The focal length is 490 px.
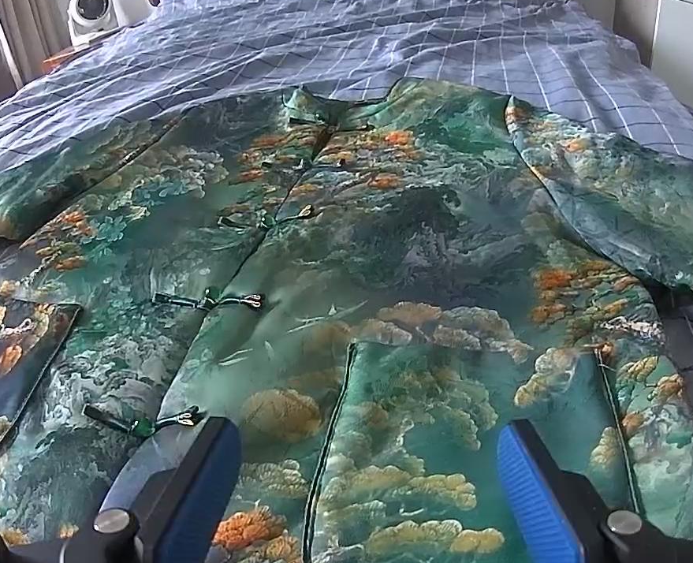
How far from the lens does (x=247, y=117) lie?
1.792 feet

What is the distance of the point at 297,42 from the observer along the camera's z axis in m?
0.882

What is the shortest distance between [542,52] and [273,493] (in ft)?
2.852

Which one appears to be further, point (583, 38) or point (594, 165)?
point (583, 38)

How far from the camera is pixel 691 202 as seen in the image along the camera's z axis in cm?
33.1

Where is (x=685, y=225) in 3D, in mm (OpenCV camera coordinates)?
(269, -46, 314)

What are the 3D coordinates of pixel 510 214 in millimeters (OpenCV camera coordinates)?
(126, -52, 354)

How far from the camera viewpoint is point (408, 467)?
20.3 cm

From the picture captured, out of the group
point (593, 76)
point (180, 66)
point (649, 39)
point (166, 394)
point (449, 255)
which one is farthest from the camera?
point (649, 39)

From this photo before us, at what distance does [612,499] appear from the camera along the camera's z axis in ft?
0.553

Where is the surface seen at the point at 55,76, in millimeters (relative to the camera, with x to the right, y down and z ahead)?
(-737, -521, 977)

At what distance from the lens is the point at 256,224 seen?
390 mm

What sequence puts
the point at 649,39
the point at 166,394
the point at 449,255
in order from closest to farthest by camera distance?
the point at 166,394
the point at 449,255
the point at 649,39

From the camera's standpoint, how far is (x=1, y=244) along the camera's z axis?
1.431ft

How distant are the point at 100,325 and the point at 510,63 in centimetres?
73.3

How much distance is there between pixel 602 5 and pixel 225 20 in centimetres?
167.1

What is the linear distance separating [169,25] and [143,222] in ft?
3.889

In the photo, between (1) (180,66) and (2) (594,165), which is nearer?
(2) (594,165)

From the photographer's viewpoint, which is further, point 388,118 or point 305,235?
point 388,118

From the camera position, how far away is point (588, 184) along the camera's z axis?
37.2cm

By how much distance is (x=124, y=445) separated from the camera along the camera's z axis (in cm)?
23.1

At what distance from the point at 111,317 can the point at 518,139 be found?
38.0 cm

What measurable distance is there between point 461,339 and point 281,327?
102 mm
